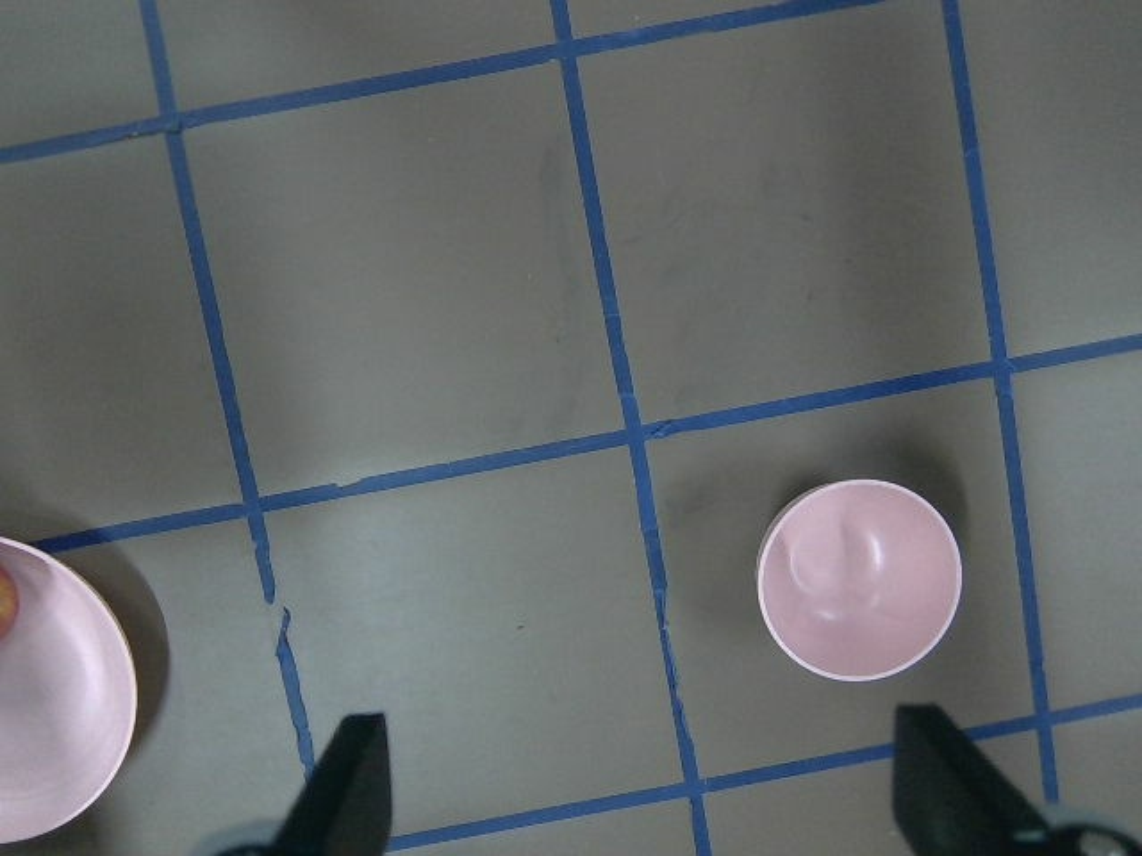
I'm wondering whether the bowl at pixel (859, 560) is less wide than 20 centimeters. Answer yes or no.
Yes

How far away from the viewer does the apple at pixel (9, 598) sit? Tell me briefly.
50.5 centimeters from the camera.

